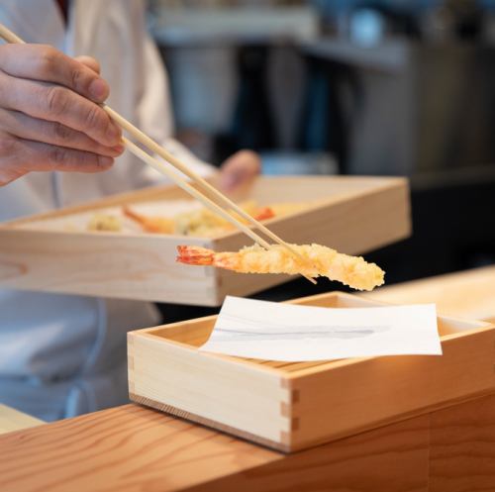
Roughly how far is the wooden chopstick near <193, 175> from the paper sheet on tray near <321, 331> in the actual scene? 5.2 in
Measure how far the spot at pixel <238, 385> and the tempura piece near <290, 262> are from each other. 3.9 in
Could you estimate how far the tempura piece near <290, 262> is from the camera? 36.7 in
